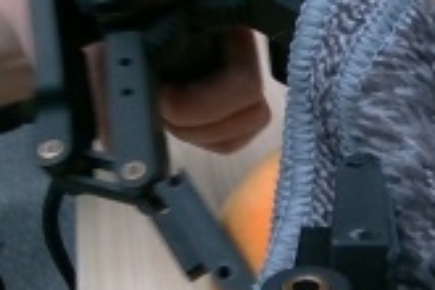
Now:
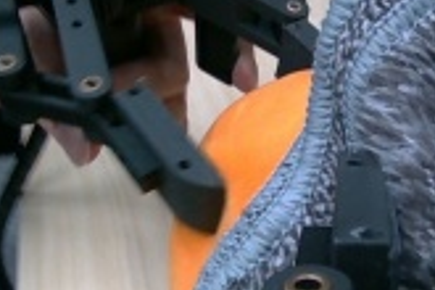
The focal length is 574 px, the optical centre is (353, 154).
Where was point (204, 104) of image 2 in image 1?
hidden
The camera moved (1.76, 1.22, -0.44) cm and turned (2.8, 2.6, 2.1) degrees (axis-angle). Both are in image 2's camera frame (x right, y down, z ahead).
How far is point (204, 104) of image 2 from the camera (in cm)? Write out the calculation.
Same point in image 1: hidden, so can't triangulate
Estimated depth: about 39.9 cm
